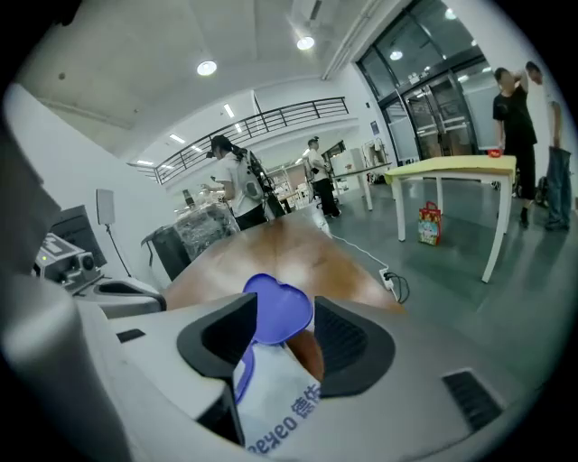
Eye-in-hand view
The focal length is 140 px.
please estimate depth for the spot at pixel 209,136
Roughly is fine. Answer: 3.9 meters
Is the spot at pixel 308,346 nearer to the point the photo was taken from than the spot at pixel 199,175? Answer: yes
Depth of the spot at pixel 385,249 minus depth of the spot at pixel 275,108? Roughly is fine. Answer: -2.6 meters
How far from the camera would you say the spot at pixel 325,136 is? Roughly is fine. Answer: 4.5 meters
